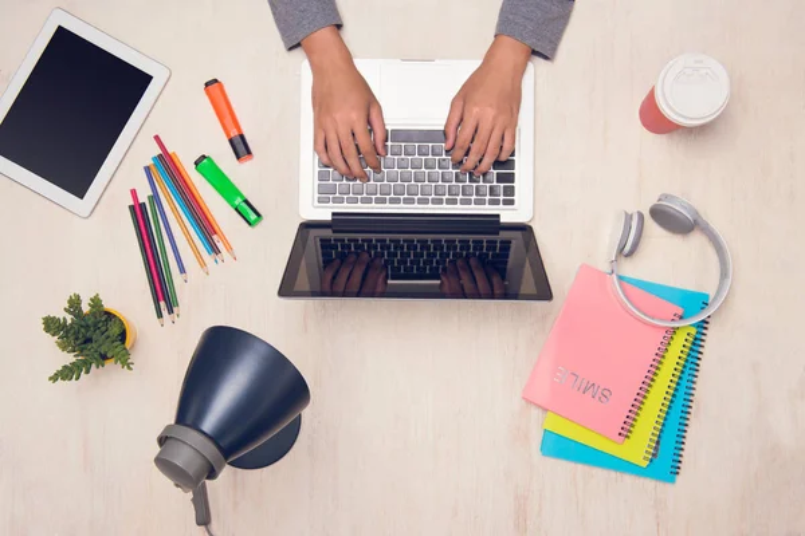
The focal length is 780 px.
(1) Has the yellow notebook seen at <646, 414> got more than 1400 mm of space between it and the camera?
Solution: No.
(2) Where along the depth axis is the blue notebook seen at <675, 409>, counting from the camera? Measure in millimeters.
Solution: The depth is 1078 mm.
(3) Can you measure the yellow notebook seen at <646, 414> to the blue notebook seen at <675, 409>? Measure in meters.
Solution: Close to 0.042 m.
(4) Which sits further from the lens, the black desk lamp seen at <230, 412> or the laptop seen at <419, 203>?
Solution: I think the laptop.
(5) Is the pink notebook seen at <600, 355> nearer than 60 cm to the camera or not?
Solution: No.
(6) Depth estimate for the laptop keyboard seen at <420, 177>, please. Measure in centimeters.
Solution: Maybe 108.8 cm.
